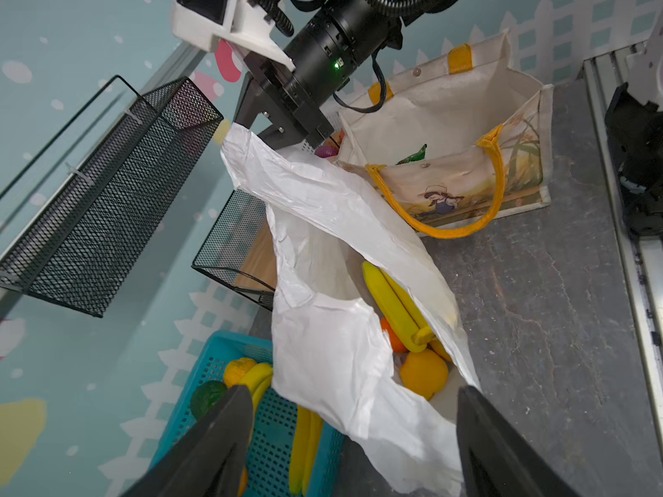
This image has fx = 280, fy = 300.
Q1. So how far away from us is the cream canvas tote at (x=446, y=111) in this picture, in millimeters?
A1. The camera is 505 mm from the cream canvas tote at (x=446, y=111).

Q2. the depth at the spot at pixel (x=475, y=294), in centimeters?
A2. It's 45.3 cm away.

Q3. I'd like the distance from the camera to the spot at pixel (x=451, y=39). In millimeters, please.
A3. That's 591 mm.

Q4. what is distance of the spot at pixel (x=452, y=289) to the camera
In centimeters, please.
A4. I'd say 47.9 cm.

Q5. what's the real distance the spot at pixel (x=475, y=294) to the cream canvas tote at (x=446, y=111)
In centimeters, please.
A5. Around 31.3 cm.

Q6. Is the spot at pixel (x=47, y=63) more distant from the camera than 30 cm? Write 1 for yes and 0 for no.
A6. 1

